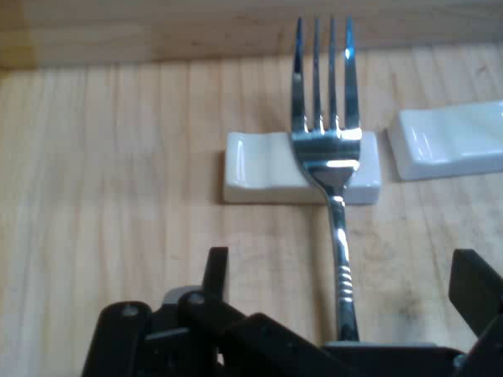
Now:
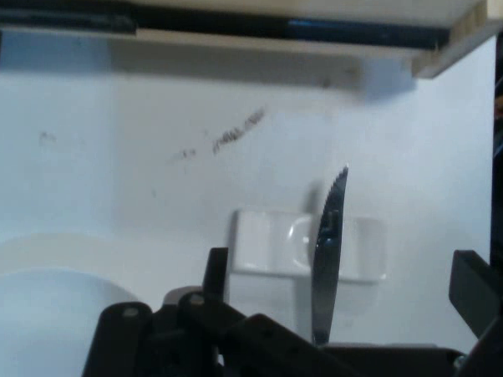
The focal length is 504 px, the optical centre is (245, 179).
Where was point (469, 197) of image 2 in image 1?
out of view
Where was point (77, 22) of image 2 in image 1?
out of view
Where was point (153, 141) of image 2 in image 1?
out of view
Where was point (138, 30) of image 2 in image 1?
out of view
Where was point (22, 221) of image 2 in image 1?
out of view
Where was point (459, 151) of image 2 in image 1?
out of view
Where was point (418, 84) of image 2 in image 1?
out of view
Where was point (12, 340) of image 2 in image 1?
out of view
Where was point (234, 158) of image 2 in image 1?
out of view
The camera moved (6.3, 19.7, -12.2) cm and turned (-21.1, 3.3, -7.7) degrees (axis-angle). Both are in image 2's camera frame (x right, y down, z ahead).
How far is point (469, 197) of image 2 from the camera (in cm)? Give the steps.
Same point in image 1: out of view, so can't triangulate
Depth by eye ≈ 36.9 cm
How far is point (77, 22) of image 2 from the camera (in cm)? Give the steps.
Same point in image 1: out of view, so can't triangulate
Depth by eye ≈ 29.4 cm
